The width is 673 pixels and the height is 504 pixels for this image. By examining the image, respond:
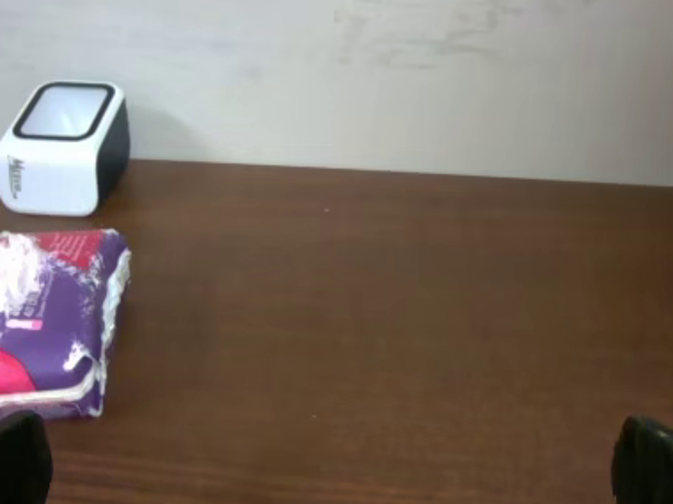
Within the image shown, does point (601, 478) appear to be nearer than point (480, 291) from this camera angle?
Yes

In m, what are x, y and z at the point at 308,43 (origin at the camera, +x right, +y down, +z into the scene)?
(-0.029, -0.210, 0.571)

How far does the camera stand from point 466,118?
0.607 m

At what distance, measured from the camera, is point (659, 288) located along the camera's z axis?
18.07 inches

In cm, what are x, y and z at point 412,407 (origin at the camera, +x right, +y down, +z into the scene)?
(4.4, 8.9, 33.4)

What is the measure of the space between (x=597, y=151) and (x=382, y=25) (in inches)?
10.66

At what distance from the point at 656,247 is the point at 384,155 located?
27.8 cm

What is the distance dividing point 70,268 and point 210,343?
0.322ft

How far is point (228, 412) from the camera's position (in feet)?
1.063

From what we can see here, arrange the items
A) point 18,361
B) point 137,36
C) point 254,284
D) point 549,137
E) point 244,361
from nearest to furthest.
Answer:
point 18,361, point 244,361, point 254,284, point 137,36, point 549,137

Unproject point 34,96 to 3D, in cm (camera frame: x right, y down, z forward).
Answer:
(-28.8, -14.8, 53.8)

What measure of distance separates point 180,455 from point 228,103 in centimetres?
40.3

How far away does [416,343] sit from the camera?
38.3 centimetres

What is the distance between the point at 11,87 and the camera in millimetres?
596

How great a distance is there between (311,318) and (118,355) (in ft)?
0.419

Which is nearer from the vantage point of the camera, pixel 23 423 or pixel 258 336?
pixel 23 423

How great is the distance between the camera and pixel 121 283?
0.351 meters

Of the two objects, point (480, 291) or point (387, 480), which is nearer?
point (387, 480)

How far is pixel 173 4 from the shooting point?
554 mm

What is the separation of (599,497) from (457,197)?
13.56 inches

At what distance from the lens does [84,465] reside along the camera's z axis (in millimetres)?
289

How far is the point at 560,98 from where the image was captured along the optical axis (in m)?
0.594

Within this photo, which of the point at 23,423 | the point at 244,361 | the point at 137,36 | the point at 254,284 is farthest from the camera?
the point at 137,36
